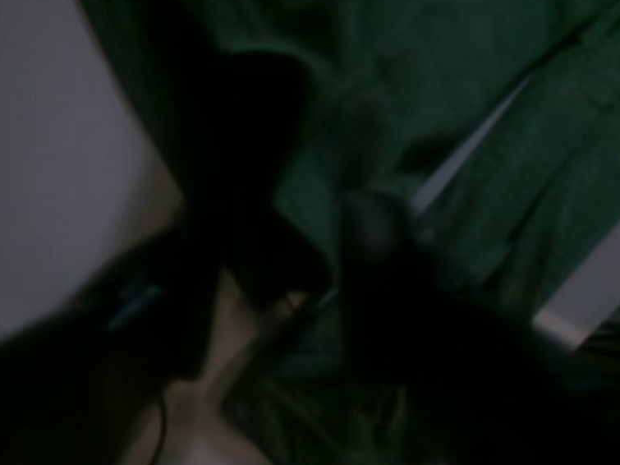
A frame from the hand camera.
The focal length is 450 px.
Between the surface at (135, 241) and the green fabric seen at (458, 36), how far is it in metres? Format: JSON
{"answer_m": 0.178}
If you measured from the camera, how much farther would the green fabric seen at (458, 36) be than the surface at (277, 370) in metres? Format: JSON
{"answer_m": 0.040}
I want to know how far the surface at (267, 373) is from the camera. Answer in metres. Format: JSON
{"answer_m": 0.181}
How far away from the viewer does the surface at (34, 141) sit in metres? Format: JSON
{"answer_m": 0.167}
So how far away from us is the surface at (45, 168) in this picture in metres? Format: JSON
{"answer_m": 0.168}
Depth reading at the surface at (135, 241) in metres? Format: JSON
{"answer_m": 0.178}
